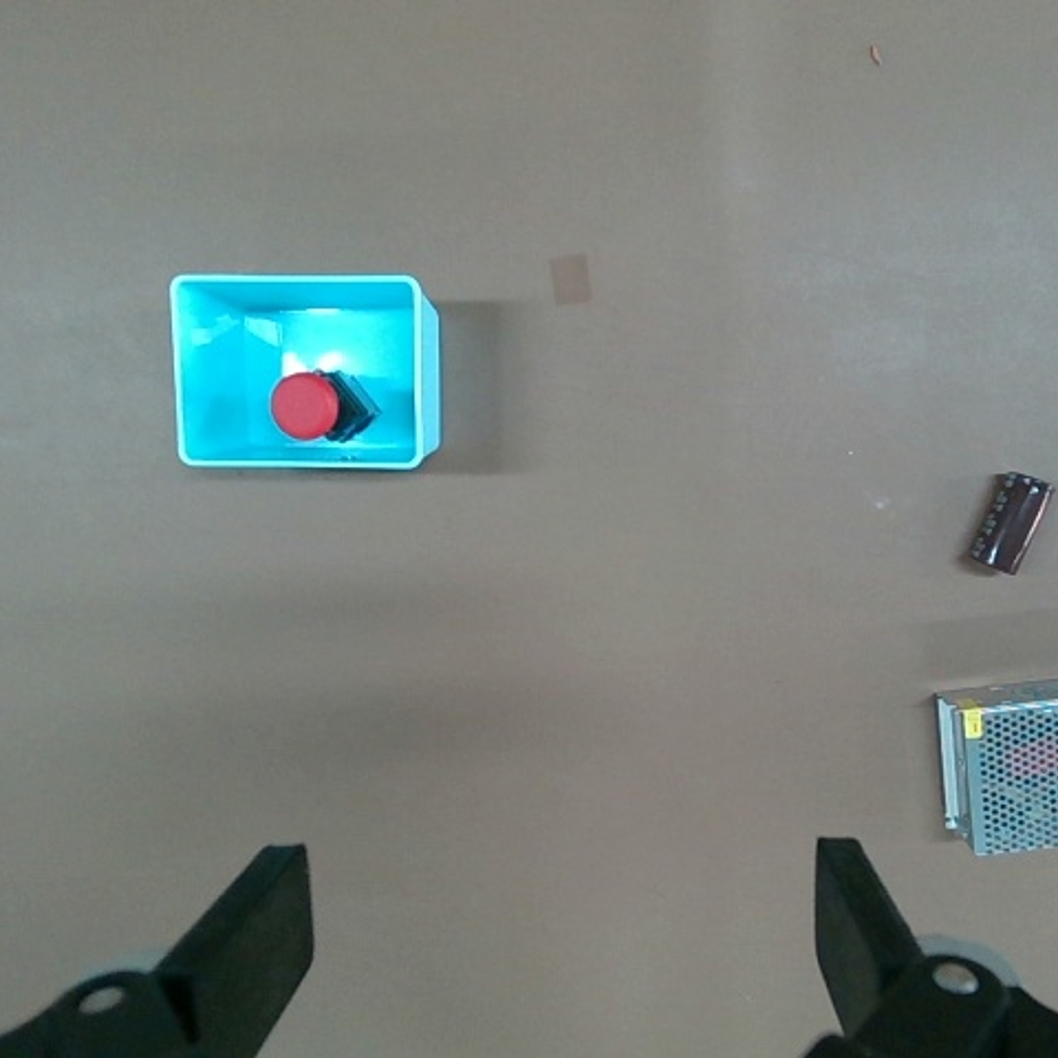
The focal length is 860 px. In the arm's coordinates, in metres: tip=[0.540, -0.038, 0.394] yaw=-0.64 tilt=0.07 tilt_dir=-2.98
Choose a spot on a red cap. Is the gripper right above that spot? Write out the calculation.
Red cap: at (303, 397)
Where the gripper would land: (635, 549)
Error right in the picture ≈ -0.181 m
Error up in the picture ≈ 0.101 m
Picture right, in the arm's axes = (cos(yaw), sin(yaw)) = (cos(-0.64), sin(-0.64)) = (0.802, -0.597)
Picture up, in the arm's axes = (-sin(yaw), cos(yaw)) = (0.597, 0.802)
Move = error right * picture right + error up * picture up = -0.181 * (0.802, -0.597) + 0.101 * (0.597, 0.802) = (-0.085, 0.189) m
Goal = tip + move = (0.540, -0.038) + (-0.085, 0.189) = (0.455, 0.151) m
Length of the move = sqrt((-0.085)^2 + 0.189^2) = 0.207 m
Lined up (within 0.02 m)? 0.207 >= 0.02, so no
